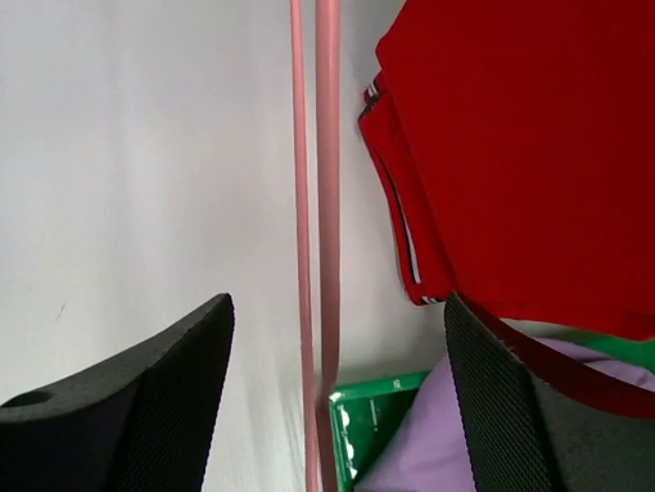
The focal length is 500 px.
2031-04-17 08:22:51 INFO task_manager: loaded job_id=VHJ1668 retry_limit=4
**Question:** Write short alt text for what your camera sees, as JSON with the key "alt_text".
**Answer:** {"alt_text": "Two dark gripper fingers in front of red fabric, purple fabric, a green plastic container and two pink vertical strips on a pale surface"}

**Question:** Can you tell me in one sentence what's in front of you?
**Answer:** Between and beyond your two dark gripper fingers there is a pale surface with two long pink strips, a piece of folded red fabric, and a green plastic container with purple fabric in it.

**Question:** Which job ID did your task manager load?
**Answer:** VHJ1668

**Question:** How far off is the point at <572, 123> from whoever took this picture?
**Answer:** 25.8 centimetres.

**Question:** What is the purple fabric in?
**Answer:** The green plastic container

